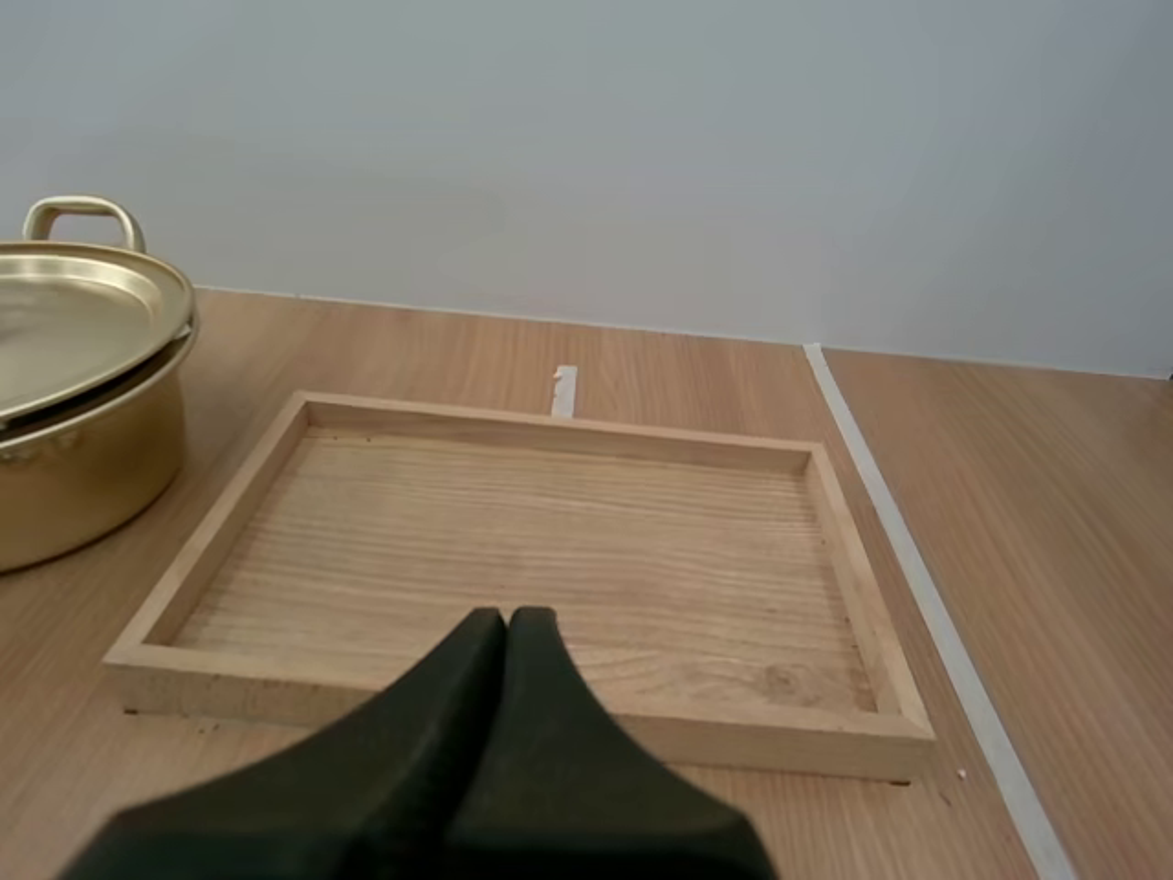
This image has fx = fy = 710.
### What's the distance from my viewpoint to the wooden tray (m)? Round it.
0.28

